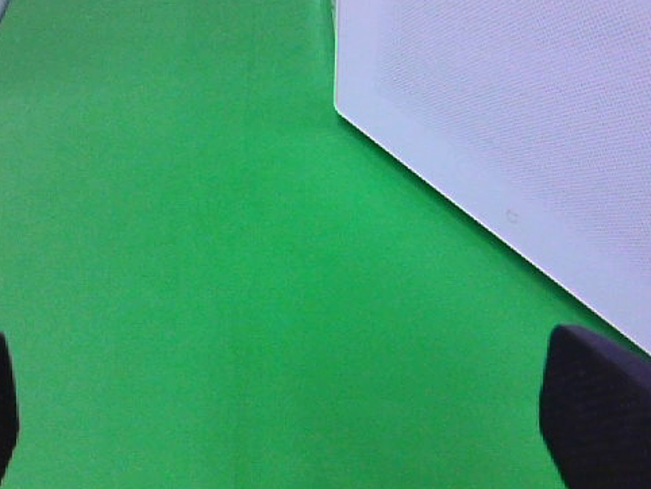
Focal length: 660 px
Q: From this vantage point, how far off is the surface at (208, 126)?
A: Roughly 55.1 cm
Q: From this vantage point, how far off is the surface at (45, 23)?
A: Roughly 66.7 cm
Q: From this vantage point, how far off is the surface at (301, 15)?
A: Roughly 65.5 cm
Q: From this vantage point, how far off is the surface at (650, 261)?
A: Roughly 36.7 cm
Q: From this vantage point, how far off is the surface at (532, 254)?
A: Roughly 43.9 cm
